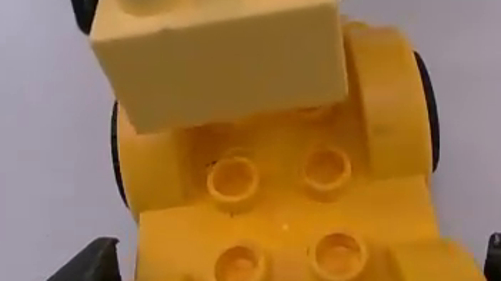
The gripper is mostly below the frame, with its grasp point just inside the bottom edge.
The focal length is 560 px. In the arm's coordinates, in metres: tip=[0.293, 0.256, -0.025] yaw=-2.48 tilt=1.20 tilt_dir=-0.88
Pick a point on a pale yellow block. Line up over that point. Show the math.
Pale yellow block: at (239, 66)
Where the gripper would land: (308, 270)
Error right in the picture ≈ -0.007 m
Error up in the picture ≈ 0.014 m
Picture right, in the arm's axes = (cos(yaw), sin(yaw)) = (cos(-2.48), sin(-2.48)) = (-0.789, -0.614)
Picture up, in the arm's axes = (-sin(yaw), cos(yaw)) = (0.614, -0.789)
Move = error right × picture right + error up × picture up = -0.007 × (-0.789, -0.614) + 0.014 × (0.614, -0.789) = (0.014, -0.007) m
New position = tip + move = (0.293, 0.256) + (0.014, -0.007) = (0.307, 0.249) m
Length of the move = √(0.014² + (-0.007)²) = 0.016 m
Lined up to begin with (within 0.02 m)? 0.016 < 0.02, so yes
